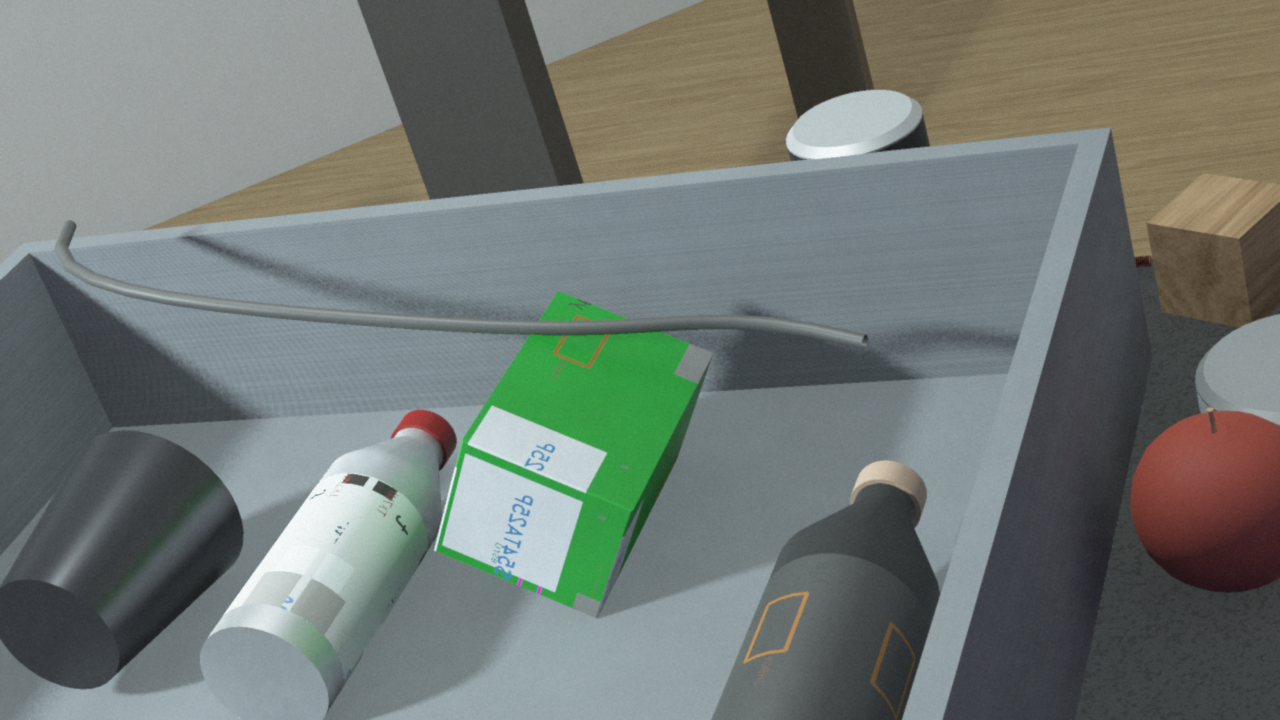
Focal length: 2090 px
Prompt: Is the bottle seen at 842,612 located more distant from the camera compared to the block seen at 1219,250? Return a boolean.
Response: False

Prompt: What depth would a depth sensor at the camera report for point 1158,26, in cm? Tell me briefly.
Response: Roughly 352.1 cm from the viewpoint.

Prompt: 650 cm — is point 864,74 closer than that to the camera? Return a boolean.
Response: True

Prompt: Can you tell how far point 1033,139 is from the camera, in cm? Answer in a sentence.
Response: Point 1033,139 sits about 92.6 cm away.

